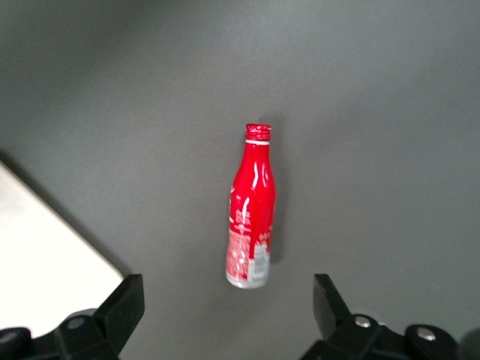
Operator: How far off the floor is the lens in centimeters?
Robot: 33.6
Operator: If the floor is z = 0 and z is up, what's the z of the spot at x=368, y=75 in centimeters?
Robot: 0.0
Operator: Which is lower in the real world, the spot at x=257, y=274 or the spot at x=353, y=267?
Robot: spot at x=353, y=267
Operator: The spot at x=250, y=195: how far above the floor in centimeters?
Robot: 5.2
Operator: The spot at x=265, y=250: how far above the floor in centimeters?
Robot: 4.8
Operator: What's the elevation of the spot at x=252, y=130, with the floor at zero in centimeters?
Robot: 3.7
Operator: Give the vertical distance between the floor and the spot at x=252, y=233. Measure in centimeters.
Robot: 5.5
